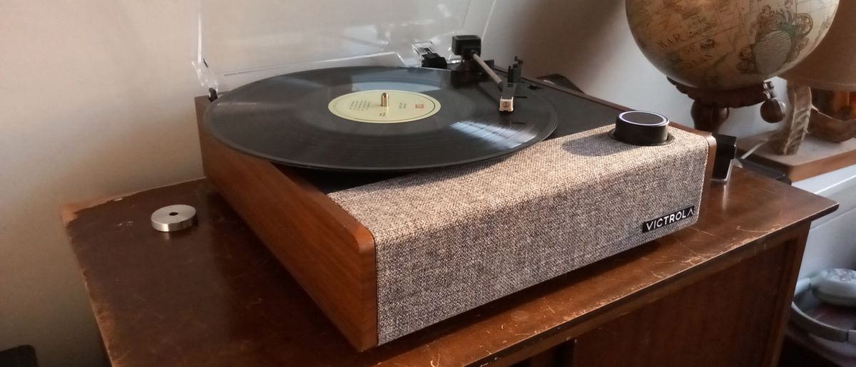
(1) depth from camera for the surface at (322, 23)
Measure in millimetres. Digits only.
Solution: 951
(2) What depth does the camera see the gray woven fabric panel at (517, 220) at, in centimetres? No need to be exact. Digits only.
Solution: 68
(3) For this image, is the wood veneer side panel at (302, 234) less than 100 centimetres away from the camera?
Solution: Yep
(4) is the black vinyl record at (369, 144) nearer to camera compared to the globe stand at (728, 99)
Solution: Yep
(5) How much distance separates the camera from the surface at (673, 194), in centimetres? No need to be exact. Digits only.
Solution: 78
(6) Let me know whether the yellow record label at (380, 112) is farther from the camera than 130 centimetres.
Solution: Nope
